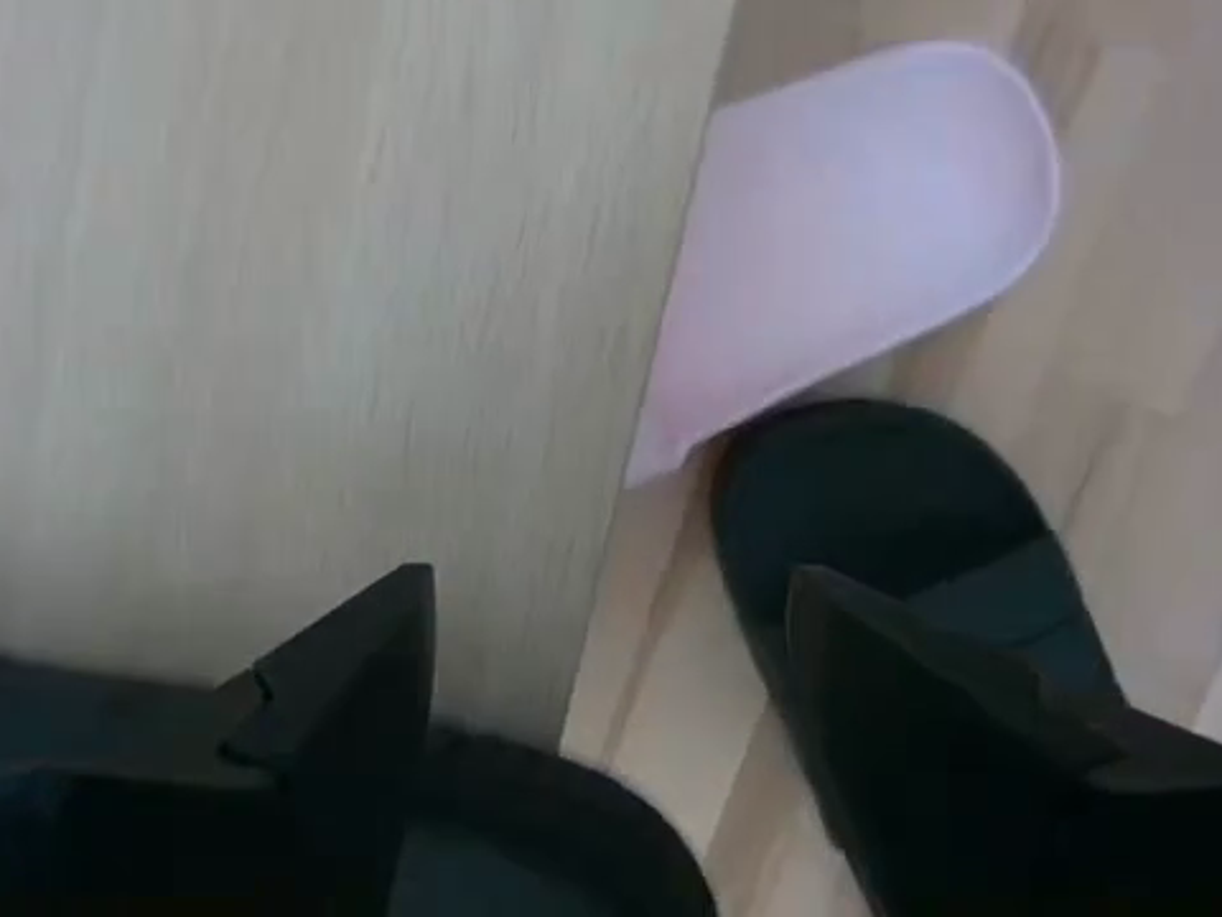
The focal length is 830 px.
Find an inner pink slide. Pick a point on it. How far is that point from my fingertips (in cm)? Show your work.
Where the fingertips would meet: at (622, 610), depth ≈ 11.0 cm
Inner pink slide: at (877, 192), depth ≈ 23.4 cm
Forward = object depth - fingertip depth = 23.4 - 11.0 = 12.4 cm
Right of the fingertips ≈ 8.4 cm
Down from the fingertips ≈ -9.7 cm
Distance = √(forward² + right² + down²) = √(12.4² + 8.4² + (-9.7)²) = 17.8 cm
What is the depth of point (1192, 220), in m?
0.252
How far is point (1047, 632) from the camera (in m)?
0.225
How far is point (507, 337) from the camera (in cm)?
12.2
